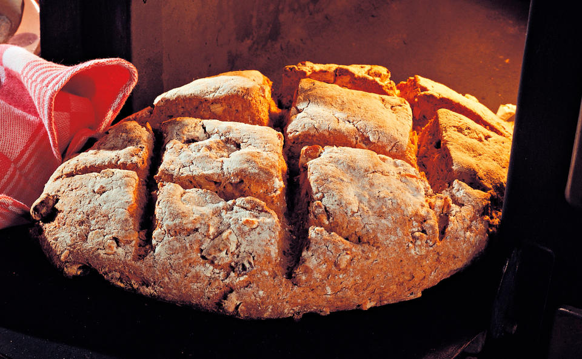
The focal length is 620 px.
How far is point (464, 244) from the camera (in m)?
0.371
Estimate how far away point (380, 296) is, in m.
0.364
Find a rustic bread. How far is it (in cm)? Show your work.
Pixel: (271, 225)
Edge pixels: (34, 218), (496, 192)
Size in the image = √((496 - 34)² + (218 - 192)²) = 463 px
Real size ≈ 27.0 cm
Distance from the camera = focal length × real size / size in the image = 620 × 27.0 / 463 = 36.2 cm
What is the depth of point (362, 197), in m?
0.363
